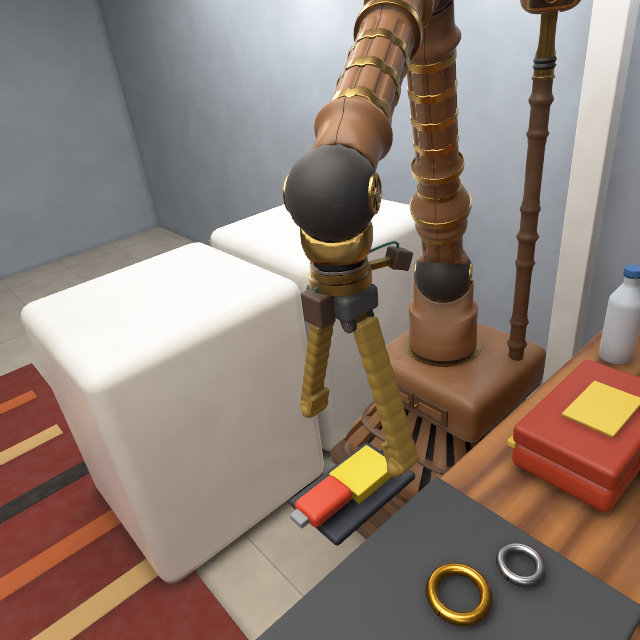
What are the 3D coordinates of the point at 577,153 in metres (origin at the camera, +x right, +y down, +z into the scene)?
(0.822, -0.532, 1.670)

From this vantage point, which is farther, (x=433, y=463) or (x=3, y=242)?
(x=3, y=242)

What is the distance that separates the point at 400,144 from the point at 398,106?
0.164 m

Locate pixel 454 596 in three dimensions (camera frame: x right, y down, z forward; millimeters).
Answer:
(154, 316, 598)

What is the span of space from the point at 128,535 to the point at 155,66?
10.733ft

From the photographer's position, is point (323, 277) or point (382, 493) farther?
point (382, 493)

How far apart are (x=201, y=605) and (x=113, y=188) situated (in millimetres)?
3851

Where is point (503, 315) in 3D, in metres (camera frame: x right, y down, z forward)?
(0.828, -0.020, 2.360)

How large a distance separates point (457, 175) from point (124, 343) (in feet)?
3.073

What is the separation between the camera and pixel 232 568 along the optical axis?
1736 mm

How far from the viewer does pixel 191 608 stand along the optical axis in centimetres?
161.1

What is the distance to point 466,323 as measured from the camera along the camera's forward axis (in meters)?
1.352

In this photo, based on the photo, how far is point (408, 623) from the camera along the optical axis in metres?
0.577

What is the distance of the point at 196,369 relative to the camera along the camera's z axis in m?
1.459

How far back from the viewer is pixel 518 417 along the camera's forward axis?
2.790 feet

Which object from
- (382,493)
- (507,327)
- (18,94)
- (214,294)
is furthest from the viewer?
(18,94)

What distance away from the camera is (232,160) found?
3.525 meters

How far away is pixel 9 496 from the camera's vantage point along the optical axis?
82.73 inches

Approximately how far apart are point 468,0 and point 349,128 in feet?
5.773

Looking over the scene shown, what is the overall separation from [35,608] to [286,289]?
4.244ft

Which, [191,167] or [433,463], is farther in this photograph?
[191,167]

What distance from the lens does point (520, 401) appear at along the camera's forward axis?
141.9 cm

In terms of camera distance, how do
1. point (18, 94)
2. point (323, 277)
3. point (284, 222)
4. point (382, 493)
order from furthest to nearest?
point (18, 94), point (284, 222), point (382, 493), point (323, 277)
